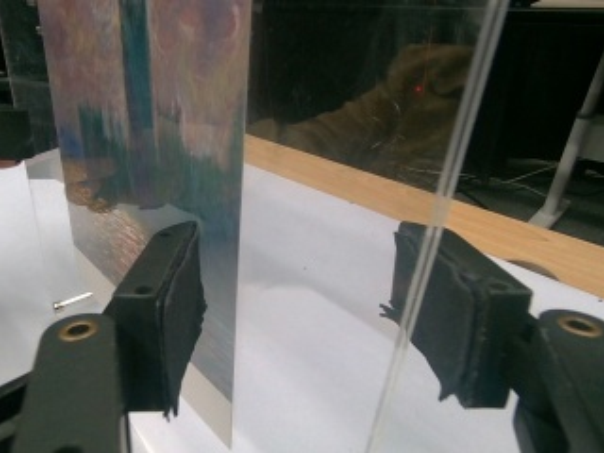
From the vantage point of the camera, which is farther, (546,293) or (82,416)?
(546,293)

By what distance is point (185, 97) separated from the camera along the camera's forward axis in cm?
10.8

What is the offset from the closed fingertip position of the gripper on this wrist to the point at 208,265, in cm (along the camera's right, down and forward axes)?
(-2.1, 0.3, -1.5)

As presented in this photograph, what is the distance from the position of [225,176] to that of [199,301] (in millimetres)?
32

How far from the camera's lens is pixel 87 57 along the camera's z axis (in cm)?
13.9

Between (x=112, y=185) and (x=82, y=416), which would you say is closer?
(x=82, y=416)

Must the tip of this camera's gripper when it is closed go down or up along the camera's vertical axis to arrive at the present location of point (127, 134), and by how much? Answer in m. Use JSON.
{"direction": "up", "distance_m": 0.037}

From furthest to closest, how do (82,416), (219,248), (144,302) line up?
(219,248) > (144,302) > (82,416)

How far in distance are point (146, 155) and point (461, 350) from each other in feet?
0.340

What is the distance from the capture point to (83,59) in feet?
0.462

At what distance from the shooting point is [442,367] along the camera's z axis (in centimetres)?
8.5

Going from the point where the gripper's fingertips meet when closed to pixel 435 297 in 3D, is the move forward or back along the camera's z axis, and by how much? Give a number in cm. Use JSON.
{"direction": "back", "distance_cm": 2.6}

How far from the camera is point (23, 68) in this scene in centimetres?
18.8

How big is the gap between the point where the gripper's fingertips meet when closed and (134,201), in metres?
0.065

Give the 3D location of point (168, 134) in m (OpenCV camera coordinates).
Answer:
(-0.039, -0.027, 0.117)

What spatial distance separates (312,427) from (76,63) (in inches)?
7.89

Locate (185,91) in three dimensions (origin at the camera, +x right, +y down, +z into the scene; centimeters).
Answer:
(-3.1, -3.6, 10.7)

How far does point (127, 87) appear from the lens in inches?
4.96

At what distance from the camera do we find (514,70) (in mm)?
1525

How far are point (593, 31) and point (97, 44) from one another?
1048 mm

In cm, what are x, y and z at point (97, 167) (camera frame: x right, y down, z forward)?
(-8.1, -2.4, 15.6)

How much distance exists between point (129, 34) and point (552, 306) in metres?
0.300

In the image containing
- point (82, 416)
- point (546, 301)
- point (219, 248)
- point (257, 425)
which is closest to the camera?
point (82, 416)

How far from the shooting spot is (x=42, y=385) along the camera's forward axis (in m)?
0.051

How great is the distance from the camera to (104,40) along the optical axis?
0.128 m

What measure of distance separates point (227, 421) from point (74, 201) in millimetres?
122

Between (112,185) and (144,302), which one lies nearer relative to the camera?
(144,302)
